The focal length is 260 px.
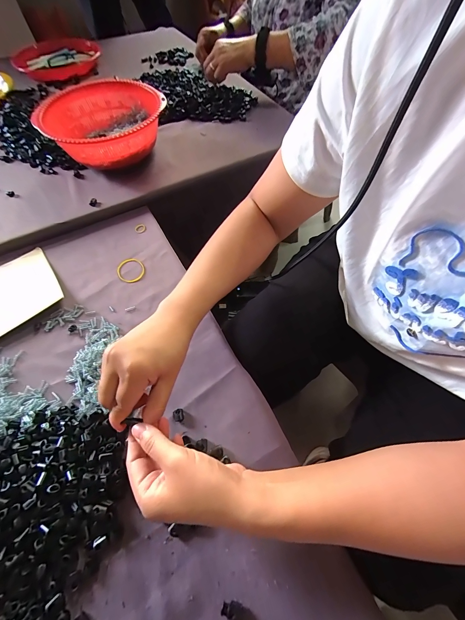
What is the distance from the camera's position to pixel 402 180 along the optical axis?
8.98 inches

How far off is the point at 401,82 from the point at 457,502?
0.323 meters

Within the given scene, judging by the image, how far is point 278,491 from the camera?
215mm

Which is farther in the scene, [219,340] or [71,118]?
[71,118]

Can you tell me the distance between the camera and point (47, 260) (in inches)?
17.75

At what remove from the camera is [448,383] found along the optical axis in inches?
12.46

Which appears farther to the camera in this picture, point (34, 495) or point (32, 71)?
point (32, 71)

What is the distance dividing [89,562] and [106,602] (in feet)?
0.124

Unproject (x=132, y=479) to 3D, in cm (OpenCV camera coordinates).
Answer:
(-9.0, 15.1, 23.3)

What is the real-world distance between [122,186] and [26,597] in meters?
0.589

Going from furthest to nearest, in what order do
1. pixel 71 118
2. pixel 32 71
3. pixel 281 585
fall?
1. pixel 32 71
2. pixel 71 118
3. pixel 281 585

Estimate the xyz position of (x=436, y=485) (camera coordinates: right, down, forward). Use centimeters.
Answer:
(17.4, 15.0, 22.2)

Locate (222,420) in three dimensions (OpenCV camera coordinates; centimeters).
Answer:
(-1.3, 14.1, 33.0)

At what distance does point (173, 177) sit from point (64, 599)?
2.021ft

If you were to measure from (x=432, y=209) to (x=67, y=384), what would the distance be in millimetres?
446

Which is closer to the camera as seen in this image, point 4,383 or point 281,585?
point 281,585

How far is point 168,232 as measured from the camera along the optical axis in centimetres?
59.3

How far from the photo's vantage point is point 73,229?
1.585 feet

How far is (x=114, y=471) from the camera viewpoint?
0.293 meters

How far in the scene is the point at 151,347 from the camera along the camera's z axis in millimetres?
249

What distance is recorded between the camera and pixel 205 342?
38.6 cm

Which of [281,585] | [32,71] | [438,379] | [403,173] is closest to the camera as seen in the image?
[403,173]

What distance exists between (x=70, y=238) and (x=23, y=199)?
0.139m
